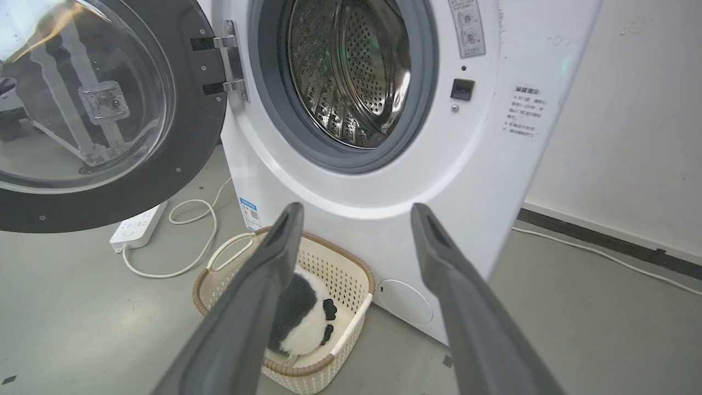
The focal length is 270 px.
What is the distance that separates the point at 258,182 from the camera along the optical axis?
0.619 m

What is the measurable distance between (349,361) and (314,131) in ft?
1.489

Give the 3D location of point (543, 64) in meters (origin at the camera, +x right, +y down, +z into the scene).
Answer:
(0.174, -0.116, 0.235)

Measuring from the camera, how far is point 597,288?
0.637 metres

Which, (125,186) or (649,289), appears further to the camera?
(649,289)

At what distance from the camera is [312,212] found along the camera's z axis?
54.4 cm

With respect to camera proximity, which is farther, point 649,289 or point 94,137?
point 649,289

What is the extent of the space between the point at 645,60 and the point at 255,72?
31.66 inches

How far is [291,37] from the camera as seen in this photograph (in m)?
0.497

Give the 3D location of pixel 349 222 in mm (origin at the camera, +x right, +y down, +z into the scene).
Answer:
(0, 52, 492)

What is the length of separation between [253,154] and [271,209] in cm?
13.7

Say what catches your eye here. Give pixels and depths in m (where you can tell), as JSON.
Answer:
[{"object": "white power strip", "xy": [137, 227], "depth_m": 0.799}, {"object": "washing machine door", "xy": [93, 137], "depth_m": 0.389}, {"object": "hinge", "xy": [230, 61], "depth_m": 0.486}, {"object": "drum", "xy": [351, 72]}]

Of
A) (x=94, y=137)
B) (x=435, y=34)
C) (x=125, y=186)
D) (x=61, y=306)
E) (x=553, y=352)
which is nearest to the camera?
(x=435, y=34)

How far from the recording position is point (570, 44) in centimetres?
21.9

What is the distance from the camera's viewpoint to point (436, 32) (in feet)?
0.964

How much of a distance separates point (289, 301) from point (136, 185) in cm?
32.9

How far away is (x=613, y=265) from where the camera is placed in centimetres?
69.1

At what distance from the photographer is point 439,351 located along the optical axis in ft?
1.720
